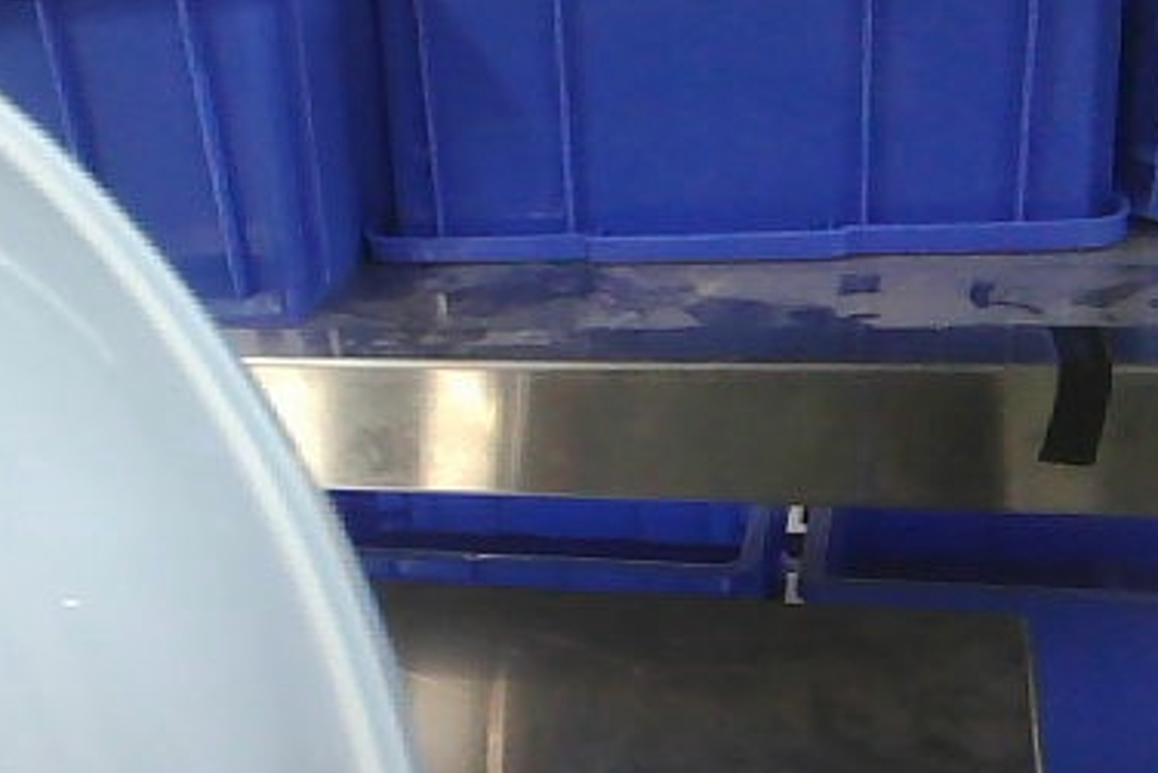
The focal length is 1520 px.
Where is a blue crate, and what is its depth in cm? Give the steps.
Location: (848, 50)
Edges: (385, 60), (1115, 33)
Apparent size = √((1115 - 385)² + (60 - 33)²) = 730 px
Real size ≈ 32.2 cm
Distance from the camera = focal length × real size / apparent size = 1520 × 32.2 / 730 = 67.0 cm
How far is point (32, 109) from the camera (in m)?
0.69
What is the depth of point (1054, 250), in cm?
67.8
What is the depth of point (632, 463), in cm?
60.1
